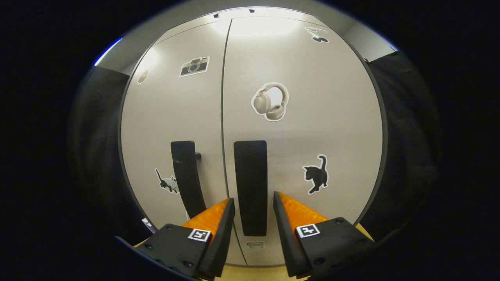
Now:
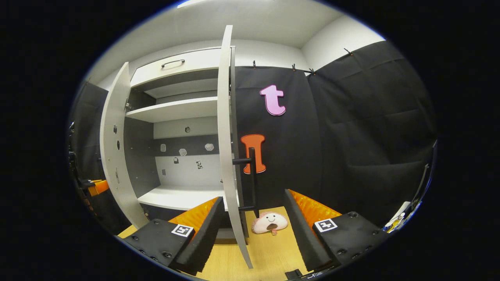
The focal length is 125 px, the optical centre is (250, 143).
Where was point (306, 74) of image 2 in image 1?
[364, 63]
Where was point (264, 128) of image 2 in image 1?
hidden
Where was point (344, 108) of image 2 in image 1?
[405, 104]
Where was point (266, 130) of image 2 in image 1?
hidden
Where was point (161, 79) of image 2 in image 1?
moved
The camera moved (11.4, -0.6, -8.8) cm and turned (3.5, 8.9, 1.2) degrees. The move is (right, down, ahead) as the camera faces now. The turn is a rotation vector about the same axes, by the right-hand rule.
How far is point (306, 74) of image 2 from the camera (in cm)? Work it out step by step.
In image 1: (364, 63)
Lens distortion: too large to triangulate
Depth by eye ≈ 30.7 cm
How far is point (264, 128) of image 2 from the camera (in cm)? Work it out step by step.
In image 1: hidden, so can't triangulate
Depth by eye ≈ 28.9 cm
